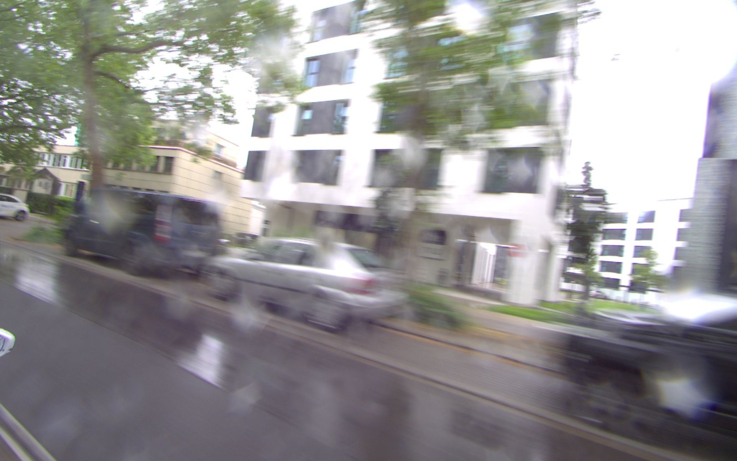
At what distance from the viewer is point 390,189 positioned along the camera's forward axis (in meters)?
17.5

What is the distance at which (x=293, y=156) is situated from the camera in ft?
83.5

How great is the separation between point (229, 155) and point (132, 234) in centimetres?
3197

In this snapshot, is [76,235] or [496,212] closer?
[76,235]

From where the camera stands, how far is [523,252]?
52.2 ft

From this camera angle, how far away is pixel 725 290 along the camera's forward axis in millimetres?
13409

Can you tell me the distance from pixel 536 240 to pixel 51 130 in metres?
29.8

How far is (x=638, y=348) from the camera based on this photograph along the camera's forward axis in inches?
147

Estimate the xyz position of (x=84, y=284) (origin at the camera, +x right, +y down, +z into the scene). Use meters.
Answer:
(-5.65, 0.82, 7.50)

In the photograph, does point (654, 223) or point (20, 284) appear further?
point (654, 223)

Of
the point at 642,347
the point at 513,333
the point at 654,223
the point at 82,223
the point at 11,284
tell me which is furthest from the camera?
the point at 654,223

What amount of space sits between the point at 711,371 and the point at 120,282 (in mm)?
9579

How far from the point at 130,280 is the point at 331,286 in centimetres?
514

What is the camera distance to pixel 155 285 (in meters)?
8.30

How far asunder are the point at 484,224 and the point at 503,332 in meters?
13.0

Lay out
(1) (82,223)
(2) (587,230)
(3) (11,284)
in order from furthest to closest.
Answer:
(2) (587,230), (1) (82,223), (3) (11,284)

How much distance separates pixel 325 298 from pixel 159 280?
497 cm

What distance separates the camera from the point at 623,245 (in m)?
70.9

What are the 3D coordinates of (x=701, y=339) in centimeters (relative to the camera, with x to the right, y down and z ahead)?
(316, 90, 360)

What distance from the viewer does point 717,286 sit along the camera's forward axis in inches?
532

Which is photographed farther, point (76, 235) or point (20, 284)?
point (76, 235)

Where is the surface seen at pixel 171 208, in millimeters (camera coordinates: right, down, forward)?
(-4587, -712, 8716)

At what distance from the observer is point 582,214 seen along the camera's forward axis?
41.8 feet
